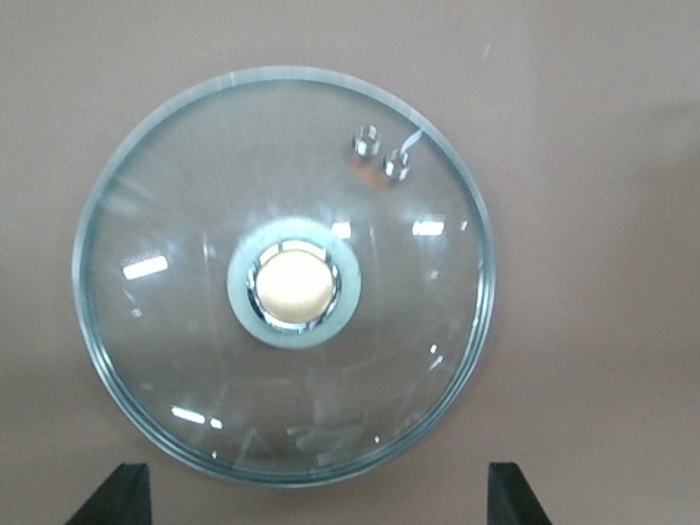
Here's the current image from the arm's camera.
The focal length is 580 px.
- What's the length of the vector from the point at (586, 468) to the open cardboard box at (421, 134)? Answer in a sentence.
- I can't spot any open cardboard box.
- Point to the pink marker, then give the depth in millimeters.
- I don't see the pink marker anywhere in the frame.
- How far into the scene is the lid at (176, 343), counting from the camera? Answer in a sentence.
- It's roughly 327 millimeters from the lens.
